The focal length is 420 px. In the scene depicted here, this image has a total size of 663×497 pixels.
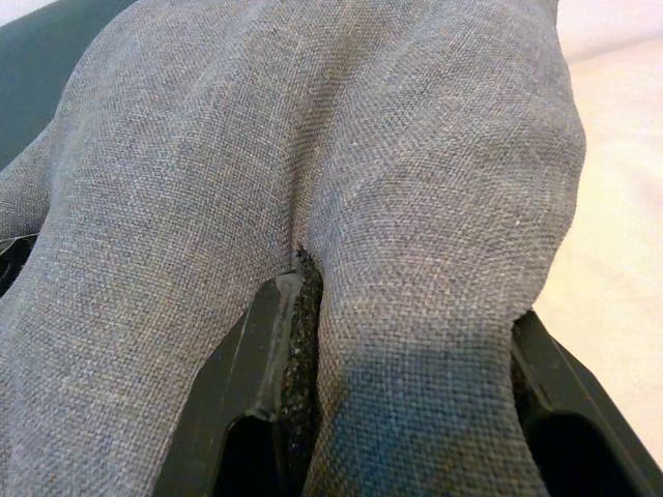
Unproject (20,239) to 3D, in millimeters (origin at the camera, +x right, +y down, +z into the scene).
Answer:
(-101, 0, 133)

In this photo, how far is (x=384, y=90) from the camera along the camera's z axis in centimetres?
10.5

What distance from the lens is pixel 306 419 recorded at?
6.6 cm

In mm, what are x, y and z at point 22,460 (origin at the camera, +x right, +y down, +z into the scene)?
(-53, 37, 71)

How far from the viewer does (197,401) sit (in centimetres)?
6.3

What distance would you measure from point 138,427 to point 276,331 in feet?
0.095

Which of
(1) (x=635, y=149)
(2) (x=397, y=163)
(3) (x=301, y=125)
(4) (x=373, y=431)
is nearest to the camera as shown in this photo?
(4) (x=373, y=431)

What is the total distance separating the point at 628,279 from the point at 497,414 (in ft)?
1.436

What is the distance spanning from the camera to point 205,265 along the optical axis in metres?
0.091

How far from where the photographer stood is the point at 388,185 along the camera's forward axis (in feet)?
0.273

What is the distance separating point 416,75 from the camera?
10.4 cm

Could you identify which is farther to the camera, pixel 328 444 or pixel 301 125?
pixel 301 125

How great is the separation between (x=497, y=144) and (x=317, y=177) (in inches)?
1.68

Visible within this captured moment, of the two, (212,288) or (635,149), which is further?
(635,149)

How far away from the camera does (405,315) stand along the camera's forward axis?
6.7 cm

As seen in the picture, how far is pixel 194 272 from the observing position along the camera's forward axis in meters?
0.090

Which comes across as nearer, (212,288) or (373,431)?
(373,431)

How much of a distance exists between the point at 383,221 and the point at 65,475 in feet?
0.226

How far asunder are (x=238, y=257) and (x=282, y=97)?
4.4 cm

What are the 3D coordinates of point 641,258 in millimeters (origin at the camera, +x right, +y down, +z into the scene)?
(305, 17, 420)

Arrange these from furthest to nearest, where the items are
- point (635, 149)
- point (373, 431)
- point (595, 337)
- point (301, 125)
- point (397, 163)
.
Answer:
1. point (635, 149)
2. point (595, 337)
3. point (301, 125)
4. point (397, 163)
5. point (373, 431)

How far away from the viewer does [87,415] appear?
0.073m
